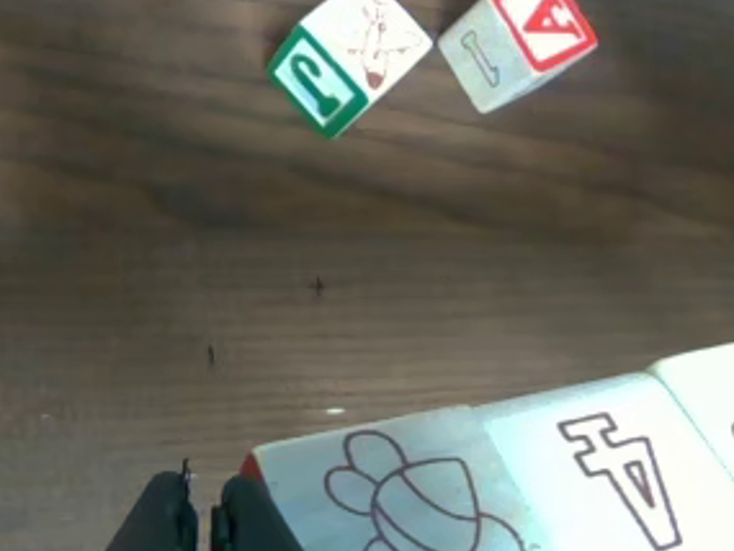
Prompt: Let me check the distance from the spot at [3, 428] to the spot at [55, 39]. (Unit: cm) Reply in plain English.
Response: The distance of the spot at [3, 428] from the spot at [55, 39] is about 10.8 cm.

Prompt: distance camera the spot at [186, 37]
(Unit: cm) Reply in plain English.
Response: The camera depth at the spot at [186, 37] is 24.1 cm.

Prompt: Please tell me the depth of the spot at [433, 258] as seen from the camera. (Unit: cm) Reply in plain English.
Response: The spot at [433, 258] is at a depth of 26.2 cm.

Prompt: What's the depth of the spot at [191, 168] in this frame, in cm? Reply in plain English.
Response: The z-distance from the camera to the spot at [191, 168] is 23.2 cm.

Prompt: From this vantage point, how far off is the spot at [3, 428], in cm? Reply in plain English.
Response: Along the camera's viewing axis, the spot at [3, 428] is 19.4 cm out.

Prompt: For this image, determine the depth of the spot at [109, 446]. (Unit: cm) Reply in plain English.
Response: The z-distance from the camera to the spot at [109, 446] is 20.5 cm.

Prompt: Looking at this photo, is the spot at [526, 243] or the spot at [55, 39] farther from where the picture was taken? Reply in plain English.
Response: Between the spot at [526, 243] and the spot at [55, 39], the one lying at greater depth is the spot at [526, 243].

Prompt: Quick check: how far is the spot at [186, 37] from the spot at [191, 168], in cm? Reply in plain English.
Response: The direct distance between the spot at [186, 37] and the spot at [191, 168] works out to 4.2 cm.

